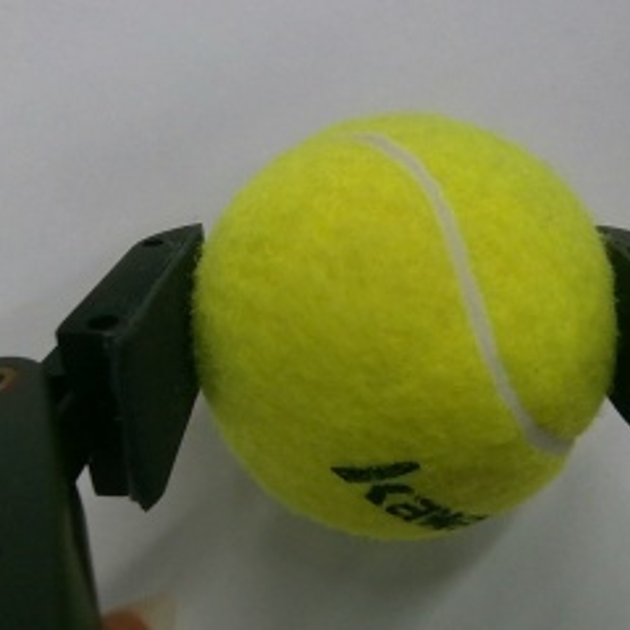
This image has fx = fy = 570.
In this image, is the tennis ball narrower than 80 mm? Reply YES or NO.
YES
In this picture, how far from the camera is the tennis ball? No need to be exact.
58 mm
